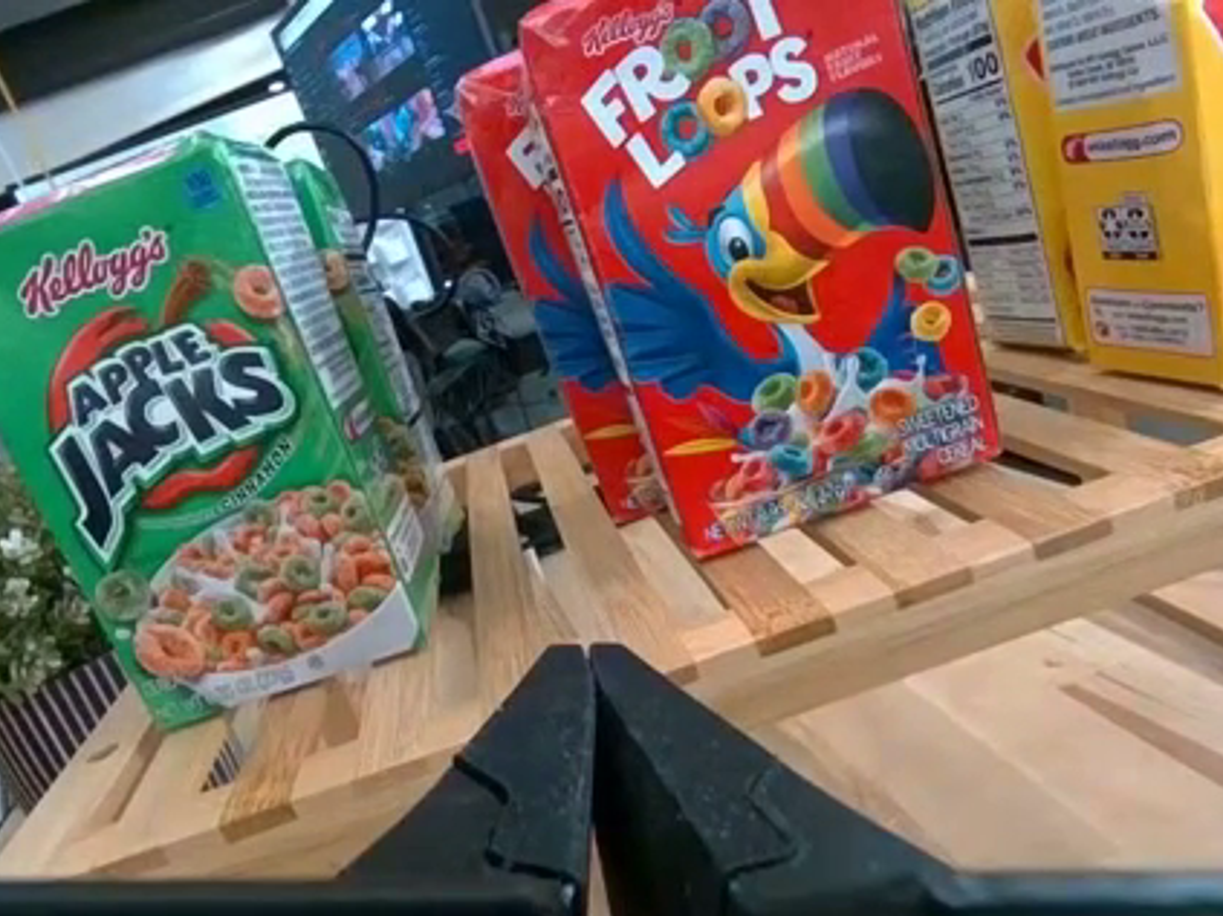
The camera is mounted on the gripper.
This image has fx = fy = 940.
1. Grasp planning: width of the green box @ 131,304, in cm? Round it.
About 8 cm.
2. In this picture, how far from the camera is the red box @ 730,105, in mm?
About 190 mm.
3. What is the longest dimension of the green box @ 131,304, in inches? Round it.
About 5 in.
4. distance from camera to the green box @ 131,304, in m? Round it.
About 0.20 m.
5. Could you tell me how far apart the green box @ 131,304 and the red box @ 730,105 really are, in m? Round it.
About 0.13 m.
